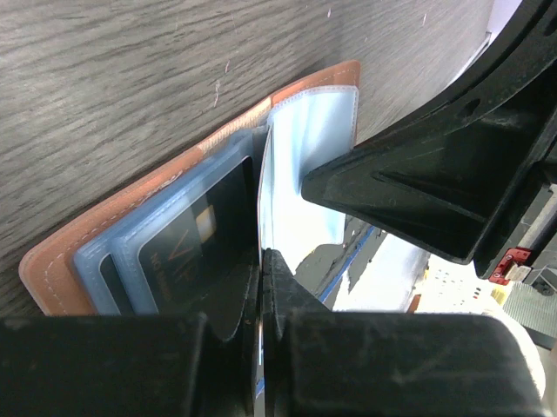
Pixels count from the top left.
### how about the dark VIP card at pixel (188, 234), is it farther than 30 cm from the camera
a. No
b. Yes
a

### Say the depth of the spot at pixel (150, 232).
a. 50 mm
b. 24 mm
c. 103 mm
c

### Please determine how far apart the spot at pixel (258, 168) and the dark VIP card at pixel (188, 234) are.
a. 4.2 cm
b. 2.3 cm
a

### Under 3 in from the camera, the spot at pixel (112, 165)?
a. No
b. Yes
a

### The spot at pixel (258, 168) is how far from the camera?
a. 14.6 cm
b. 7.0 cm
a

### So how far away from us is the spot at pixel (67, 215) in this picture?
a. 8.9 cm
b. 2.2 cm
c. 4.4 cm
a

